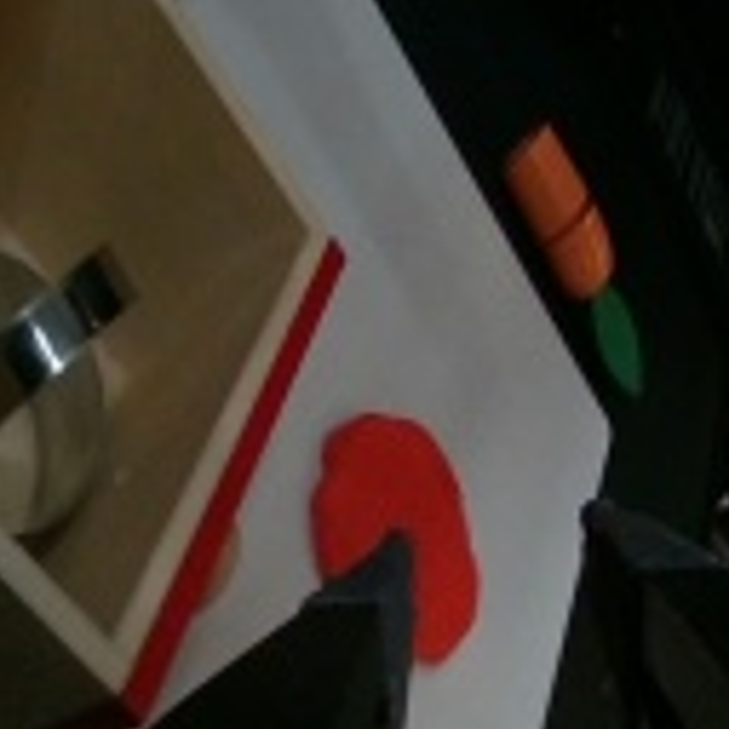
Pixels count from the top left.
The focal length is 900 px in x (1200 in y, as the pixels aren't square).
(1) Identify whichever of the dough and point <490, 169> lies farther from the camera.
Solution: point <490, 169>
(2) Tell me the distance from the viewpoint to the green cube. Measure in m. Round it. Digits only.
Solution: Can't see any green cube.
